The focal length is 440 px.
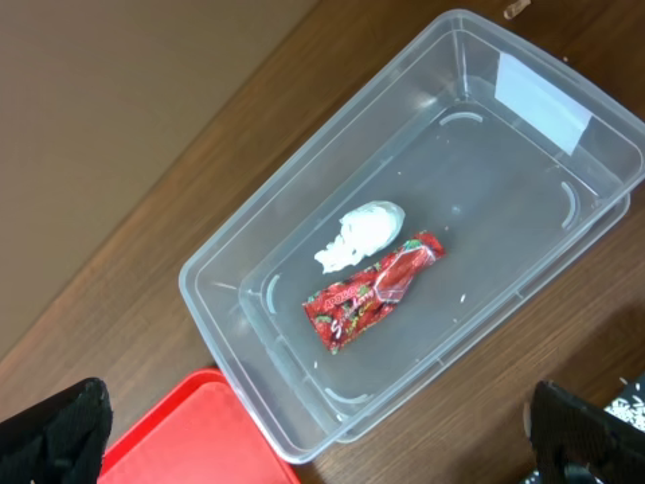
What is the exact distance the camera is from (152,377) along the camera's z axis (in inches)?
18.75

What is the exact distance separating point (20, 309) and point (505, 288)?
0.561 metres

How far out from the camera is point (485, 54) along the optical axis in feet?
1.138

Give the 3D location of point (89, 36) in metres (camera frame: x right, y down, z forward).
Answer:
(-0.200, -0.176, 0.369)

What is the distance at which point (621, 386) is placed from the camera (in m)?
0.320

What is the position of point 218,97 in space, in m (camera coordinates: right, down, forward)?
(-0.123, -0.170, 0.511)

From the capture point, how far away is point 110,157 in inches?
18.51

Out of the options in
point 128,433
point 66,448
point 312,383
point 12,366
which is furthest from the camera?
point 12,366

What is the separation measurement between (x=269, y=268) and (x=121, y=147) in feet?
0.693

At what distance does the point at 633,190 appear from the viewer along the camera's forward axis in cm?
34.6

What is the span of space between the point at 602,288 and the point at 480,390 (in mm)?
124

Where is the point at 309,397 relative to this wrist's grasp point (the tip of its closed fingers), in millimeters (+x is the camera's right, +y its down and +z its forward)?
(-11, 108, 306)

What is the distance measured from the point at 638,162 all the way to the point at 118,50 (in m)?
0.435

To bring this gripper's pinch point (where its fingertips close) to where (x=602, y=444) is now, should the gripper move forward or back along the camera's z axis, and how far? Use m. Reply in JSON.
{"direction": "back", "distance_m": 0.024}

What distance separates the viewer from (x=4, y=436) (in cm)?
6.6

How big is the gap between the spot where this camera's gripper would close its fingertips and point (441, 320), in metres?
0.301

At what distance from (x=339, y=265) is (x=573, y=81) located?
9.07 inches

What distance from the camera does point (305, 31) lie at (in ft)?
1.695

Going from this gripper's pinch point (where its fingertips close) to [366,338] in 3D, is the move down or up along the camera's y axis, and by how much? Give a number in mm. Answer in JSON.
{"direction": "down", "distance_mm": 52}

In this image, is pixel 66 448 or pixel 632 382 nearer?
pixel 66 448

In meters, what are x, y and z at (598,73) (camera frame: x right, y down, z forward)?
(0.242, -0.148, 0.380)

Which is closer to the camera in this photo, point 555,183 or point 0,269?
point 555,183

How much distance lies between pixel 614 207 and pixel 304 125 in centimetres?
30.6

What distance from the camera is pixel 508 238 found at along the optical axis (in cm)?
37.2

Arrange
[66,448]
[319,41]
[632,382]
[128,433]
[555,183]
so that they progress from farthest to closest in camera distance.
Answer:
[319,41] → [128,433] → [555,183] → [632,382] → [66,448]

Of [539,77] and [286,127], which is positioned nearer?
[539,77]

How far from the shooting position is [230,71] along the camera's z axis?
1.623ft
